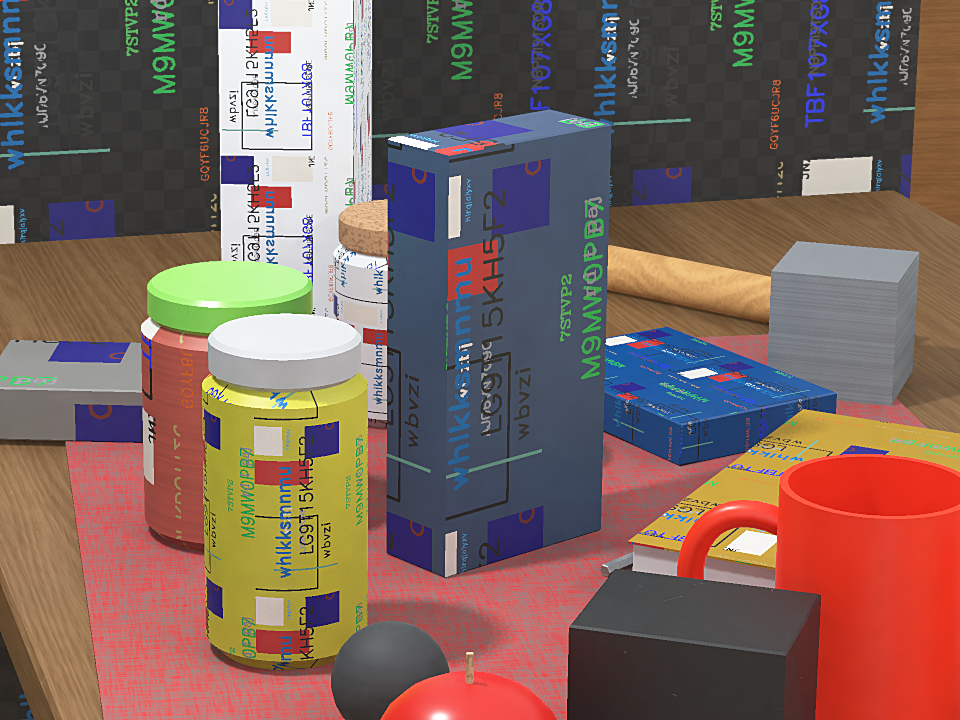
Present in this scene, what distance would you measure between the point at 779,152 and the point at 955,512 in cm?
85.5

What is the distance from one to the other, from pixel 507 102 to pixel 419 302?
0.63 metres

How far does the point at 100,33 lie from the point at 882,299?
530mm

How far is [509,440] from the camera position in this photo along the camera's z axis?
1228 millimetres

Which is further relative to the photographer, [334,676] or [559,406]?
[559,406]

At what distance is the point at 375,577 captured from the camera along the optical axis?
4.008 feet

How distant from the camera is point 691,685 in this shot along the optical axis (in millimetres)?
988

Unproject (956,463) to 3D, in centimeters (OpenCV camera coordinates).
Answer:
(20.5, 4.5, 127.7)

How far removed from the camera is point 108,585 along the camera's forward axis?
1209 mm

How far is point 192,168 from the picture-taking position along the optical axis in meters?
1.77

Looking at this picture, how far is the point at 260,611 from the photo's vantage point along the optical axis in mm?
1114

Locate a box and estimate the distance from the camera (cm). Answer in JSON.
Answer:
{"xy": [496, 338], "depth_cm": 121.0}

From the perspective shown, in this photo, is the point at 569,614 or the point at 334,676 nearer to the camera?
the point at 334,676

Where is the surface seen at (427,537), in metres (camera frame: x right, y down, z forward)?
(-0.022, 0.073, 1.224)

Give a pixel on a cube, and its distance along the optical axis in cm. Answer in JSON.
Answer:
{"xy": [845, 319], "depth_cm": 145.0}

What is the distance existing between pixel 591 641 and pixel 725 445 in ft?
1.28

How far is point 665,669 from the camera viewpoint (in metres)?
0.99

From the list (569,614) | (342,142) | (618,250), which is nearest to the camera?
(569,614)

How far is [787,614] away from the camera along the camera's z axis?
3.305ft
